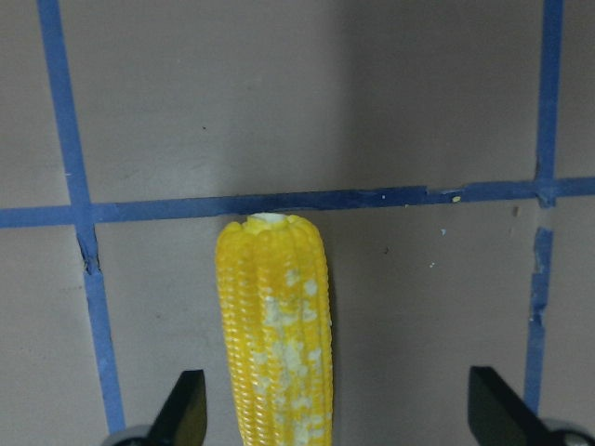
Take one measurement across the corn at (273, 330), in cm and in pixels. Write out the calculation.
Physical span ≈ 4.8 cm
Endpoints: (224, 333), (329, 327)
Span in the image = √((329 - 224)² + (333 - 327)²) = 105 px
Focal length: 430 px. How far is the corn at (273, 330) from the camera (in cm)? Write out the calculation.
Distance from the camera = focal length · physical span / span in the image = 430 · 4.8 / 105 = 19.7 cm
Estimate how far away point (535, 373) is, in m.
0.247
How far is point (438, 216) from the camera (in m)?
0.223
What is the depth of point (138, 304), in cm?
22.8
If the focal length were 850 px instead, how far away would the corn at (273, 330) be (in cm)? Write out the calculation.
Distance from the camera = focal length · physical span / span in the image = 850 · 4.8 / 105 = 38.9 cm
